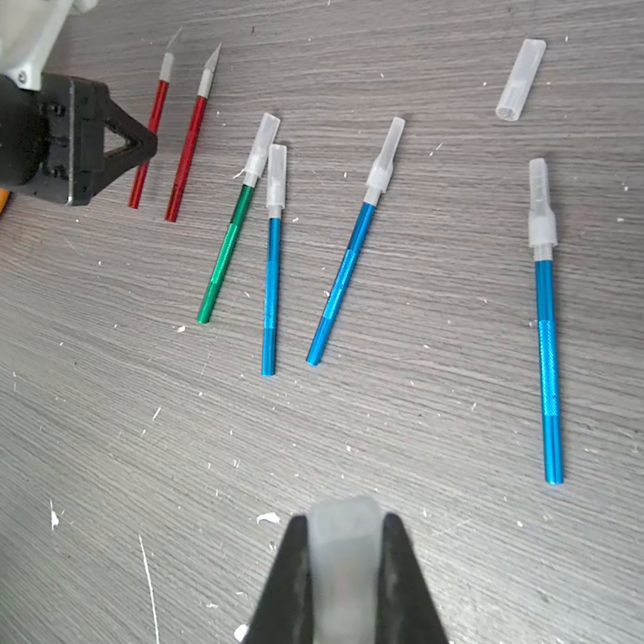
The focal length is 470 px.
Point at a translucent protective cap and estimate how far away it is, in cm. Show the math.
Position in the image: (277, 149)
Endpoints: (274, 217), (277, 145)
Size in pixels = √((277 − 274)² + (217 − 145)²) = 72 px
Actual size ≈ 4.8 cm
Depth = focal length × actual size ÷ size in pixels = 470 × 4.8 ÷ 72 = 31.3 cm
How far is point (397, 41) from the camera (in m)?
0.30
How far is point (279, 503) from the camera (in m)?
0.28
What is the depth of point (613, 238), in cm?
22.2
